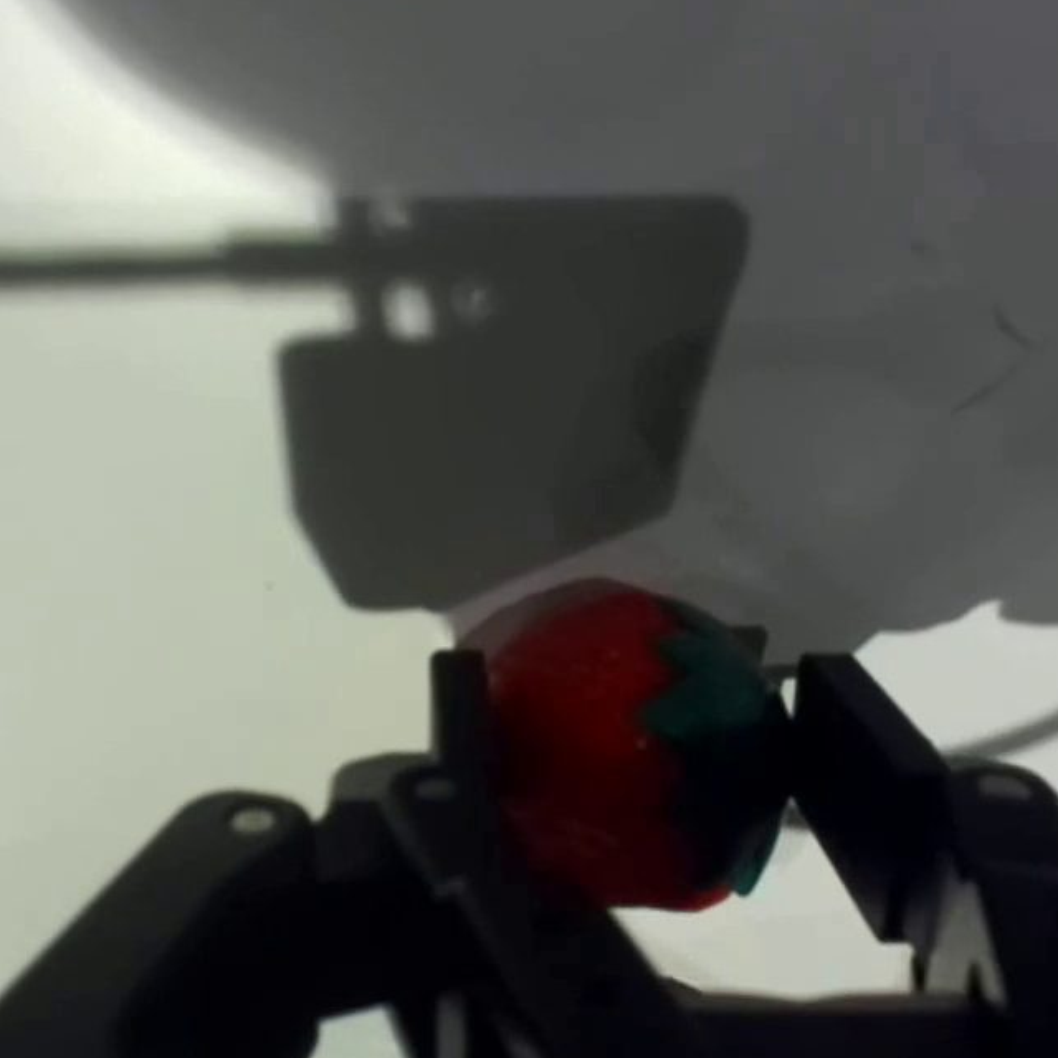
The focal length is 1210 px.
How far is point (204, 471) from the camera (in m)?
0.175
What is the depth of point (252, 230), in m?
0.155
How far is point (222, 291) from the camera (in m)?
0.160
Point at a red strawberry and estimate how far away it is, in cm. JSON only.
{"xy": [581, 754], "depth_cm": 15.2}
